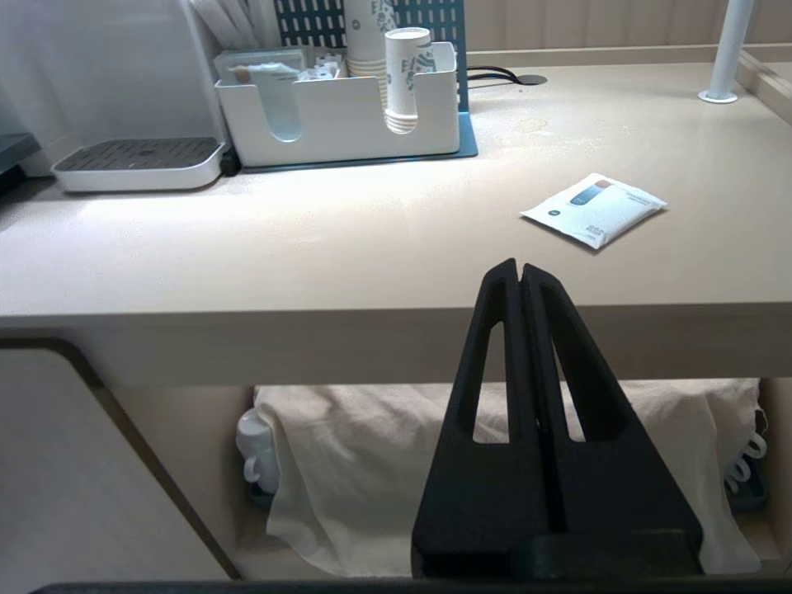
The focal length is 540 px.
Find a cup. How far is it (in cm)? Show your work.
Location: (408, 42)
Opposite edges: (387, 72), (434, 71)
Size in the image = √((434 - 387)² + (72 - 71)²) = 47 px
Actual size ≈ 5.5 cm
Depth = focal length × actual size / size in the image = 540 × 5.5 / 47 = 63.2 cm
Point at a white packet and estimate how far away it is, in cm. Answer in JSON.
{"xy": [591, 211], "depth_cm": 55.1}
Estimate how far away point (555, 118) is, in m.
0.776
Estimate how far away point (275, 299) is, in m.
0.465
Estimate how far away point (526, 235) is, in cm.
53.1
